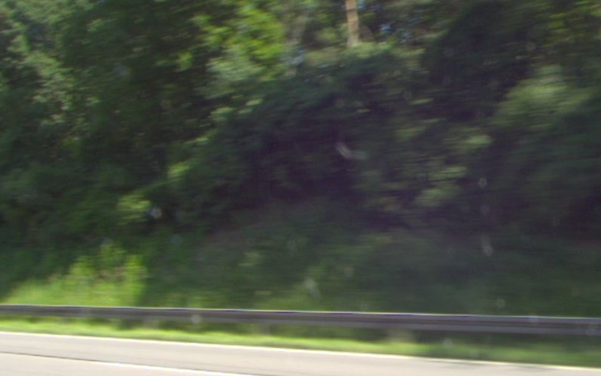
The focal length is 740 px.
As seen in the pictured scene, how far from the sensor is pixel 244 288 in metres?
23.0

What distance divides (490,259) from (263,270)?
8.03m

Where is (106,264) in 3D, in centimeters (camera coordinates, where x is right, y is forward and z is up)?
(-720, 2945, -286)

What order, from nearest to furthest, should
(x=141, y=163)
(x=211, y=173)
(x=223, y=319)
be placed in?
(x=223, y=319) < (x=211, y=173) < (x=141, y=163)

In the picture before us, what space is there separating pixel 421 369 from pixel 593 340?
5.03m

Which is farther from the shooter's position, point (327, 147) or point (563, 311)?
point (327, 147)

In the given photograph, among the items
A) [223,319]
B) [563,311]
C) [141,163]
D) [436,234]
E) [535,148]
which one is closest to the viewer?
[563,311]

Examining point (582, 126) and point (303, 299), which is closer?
point (582, 126)

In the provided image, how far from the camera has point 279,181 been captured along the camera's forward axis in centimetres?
3082

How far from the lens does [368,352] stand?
576 inches

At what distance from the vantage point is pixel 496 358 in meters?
12.8

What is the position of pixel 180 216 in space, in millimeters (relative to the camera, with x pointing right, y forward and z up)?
(-4559, 30065, -1131)

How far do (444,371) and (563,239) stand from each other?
8463 mm

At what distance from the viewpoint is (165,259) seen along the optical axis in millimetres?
29539

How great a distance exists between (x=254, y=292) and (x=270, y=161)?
7106mm

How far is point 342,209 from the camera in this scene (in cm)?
2686

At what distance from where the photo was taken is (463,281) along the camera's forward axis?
18.5 metres

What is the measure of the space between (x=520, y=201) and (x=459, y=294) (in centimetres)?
396

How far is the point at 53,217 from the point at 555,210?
79.8 feet

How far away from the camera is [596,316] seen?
15004 mm

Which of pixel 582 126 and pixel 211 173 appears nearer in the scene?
pixel 582 126

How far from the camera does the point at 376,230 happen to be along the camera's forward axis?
78.6 feet

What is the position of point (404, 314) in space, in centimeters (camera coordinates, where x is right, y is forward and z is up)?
(260, 1815, -302)
